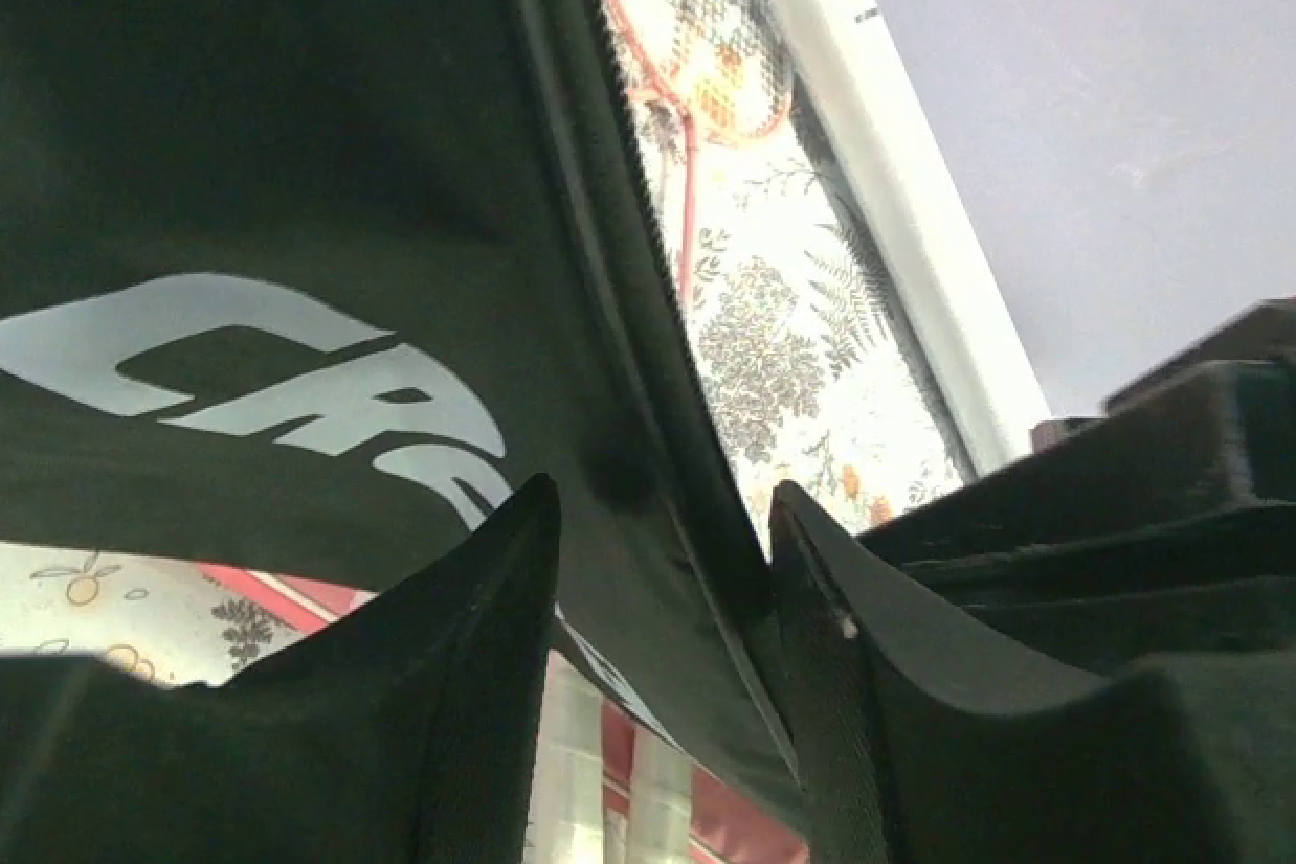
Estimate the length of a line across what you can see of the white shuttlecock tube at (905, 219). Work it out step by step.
Actual size ≈ 6.2 cm
Opposite edges: (871, 234), (957, 197)
Size in the image = sqrt((957 - 871)^2 + (234 - 197)^2) = 94 px
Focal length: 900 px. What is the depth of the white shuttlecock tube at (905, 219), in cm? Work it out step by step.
Depth = focal length * actual size / size in the image = 900 * 6.2 / 94 = 59.4 cm
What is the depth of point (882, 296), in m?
0.65
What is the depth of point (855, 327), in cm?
61.8
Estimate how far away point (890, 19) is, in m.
0.66
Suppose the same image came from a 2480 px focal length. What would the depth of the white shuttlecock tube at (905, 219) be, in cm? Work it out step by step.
Depth = focal length * actual size / size in the image = 2480 * 6.2 / 94 = 163.6 cm
